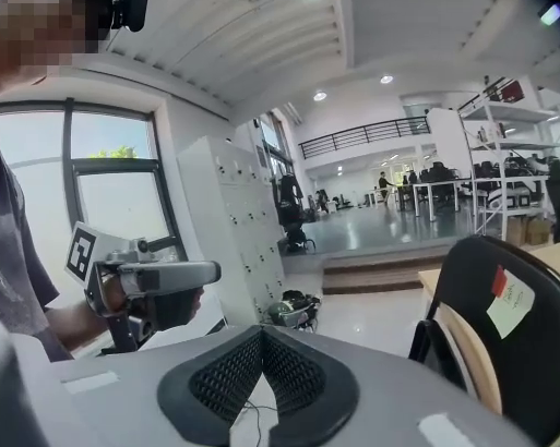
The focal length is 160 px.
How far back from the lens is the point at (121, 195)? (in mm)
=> approximately 1063 mm
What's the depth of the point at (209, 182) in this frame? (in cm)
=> approximately 128.6 cm
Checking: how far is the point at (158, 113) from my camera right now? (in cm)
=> approximately 134.8 cm
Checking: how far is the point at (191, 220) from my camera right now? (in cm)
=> approximately 143.6 cm
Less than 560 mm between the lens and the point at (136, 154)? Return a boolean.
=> false
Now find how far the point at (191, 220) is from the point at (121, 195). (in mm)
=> approximately 677 mm
